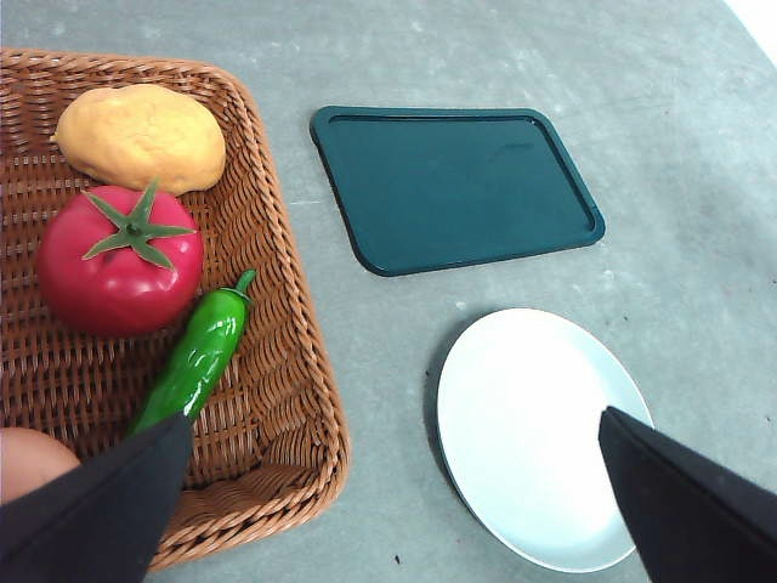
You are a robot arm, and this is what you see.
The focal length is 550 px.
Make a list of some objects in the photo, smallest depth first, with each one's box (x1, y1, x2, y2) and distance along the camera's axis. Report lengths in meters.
- red tomato: [36, 186, 203, 336], 0.273 m
- green chili pepper: [127, 270, 256, 436], 0.307 m
- yellow potato: [52, 84, 226, 196], 0.315 m
- brown wicker basket: [0, 49, 350, 568], 0.315 m
- white plate: [437, 309, 653, 572], 0.416 m
- dark green tray: [311, 107, 605, 276], 0.473 m

